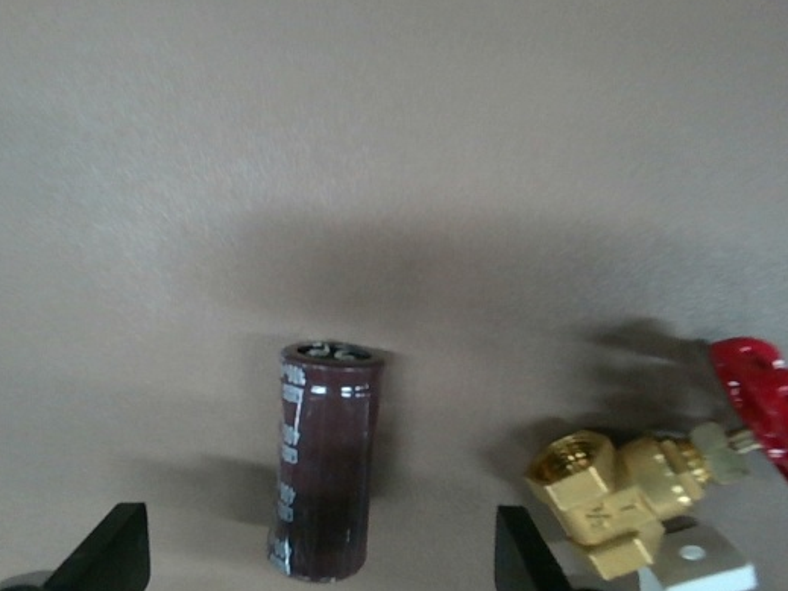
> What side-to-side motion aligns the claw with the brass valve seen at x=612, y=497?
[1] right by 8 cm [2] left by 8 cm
1
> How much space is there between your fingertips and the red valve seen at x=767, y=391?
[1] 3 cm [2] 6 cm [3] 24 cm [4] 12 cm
4
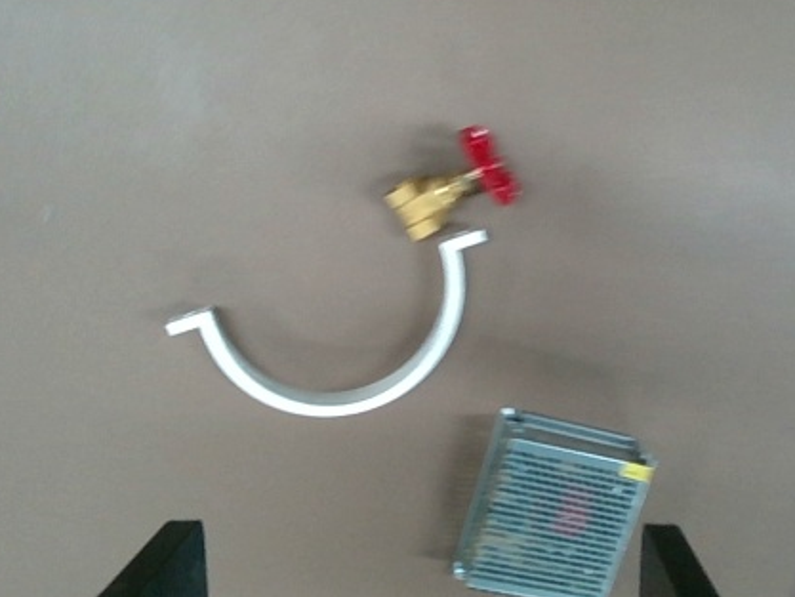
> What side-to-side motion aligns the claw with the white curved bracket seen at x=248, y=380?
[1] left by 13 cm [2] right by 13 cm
1
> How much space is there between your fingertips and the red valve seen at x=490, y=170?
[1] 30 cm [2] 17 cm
1
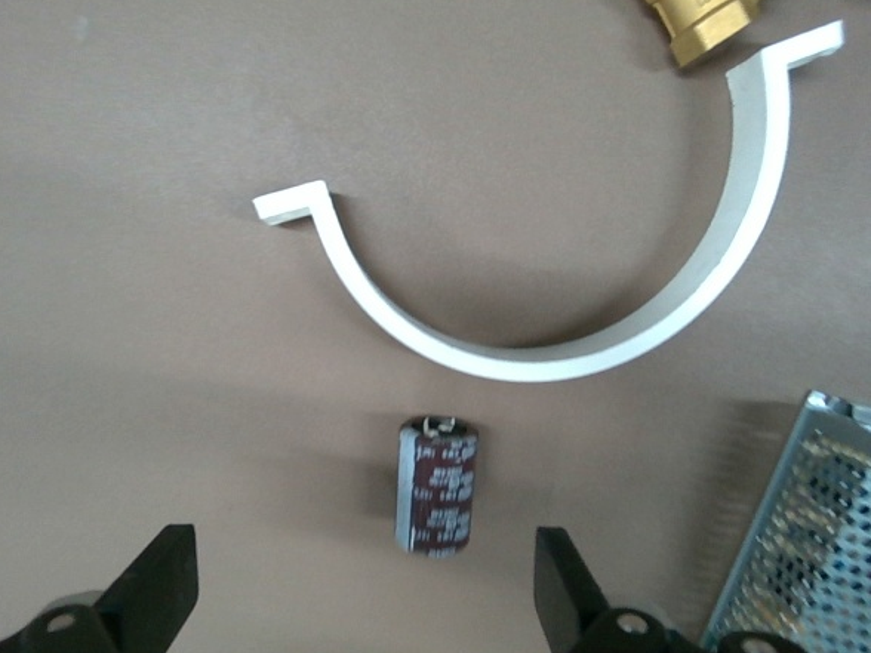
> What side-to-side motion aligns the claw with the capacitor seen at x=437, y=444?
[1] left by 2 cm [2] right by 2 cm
2
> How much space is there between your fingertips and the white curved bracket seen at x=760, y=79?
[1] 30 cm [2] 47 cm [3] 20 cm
3
